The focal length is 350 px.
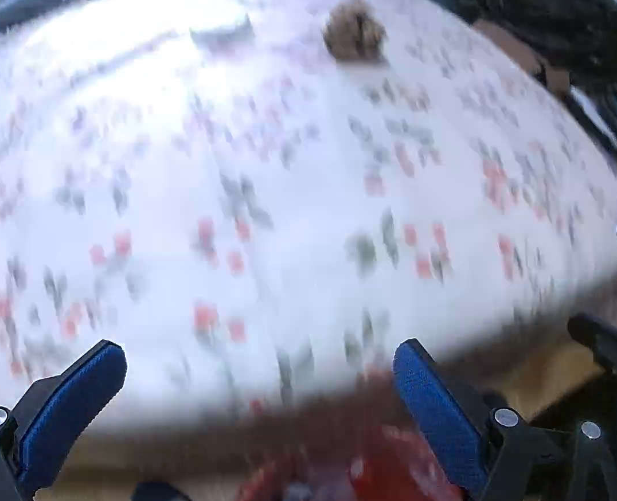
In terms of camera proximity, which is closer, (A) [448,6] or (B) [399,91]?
(B) [399,91]

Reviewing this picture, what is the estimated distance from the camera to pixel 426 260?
0.766 ft

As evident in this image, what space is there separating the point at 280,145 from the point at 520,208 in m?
0.218

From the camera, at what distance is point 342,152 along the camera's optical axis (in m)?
0.283

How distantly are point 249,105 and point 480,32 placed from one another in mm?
1205

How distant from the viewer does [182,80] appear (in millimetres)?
339

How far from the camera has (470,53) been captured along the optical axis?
1.456ft

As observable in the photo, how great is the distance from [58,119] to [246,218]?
0.893 ft

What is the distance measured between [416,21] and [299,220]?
19.10 inches

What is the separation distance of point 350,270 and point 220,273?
0.268 feet

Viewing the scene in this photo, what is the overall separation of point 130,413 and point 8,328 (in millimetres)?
114

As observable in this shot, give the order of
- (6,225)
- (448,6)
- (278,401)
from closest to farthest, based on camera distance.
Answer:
1. (278,401)
2. (6,225)
3. (448,6)

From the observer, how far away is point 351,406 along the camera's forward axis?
0.716ft

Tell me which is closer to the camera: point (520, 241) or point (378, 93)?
point (520, 241)

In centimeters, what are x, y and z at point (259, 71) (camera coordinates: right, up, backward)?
(-4.8, 19.8, -35.1)

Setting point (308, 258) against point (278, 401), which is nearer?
point (278, 401)

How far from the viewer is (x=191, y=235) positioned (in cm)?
22.8

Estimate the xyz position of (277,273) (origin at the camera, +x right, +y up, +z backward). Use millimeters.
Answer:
(-19, -14, -218)

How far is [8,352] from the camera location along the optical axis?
16.7cm

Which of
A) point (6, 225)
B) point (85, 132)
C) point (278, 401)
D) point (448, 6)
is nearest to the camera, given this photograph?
point (278, 401)

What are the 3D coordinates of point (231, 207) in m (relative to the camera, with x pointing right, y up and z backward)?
(-0.054, 0.031, -0.244)

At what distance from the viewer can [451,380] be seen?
89mm

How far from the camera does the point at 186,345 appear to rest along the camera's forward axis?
190 millimetres
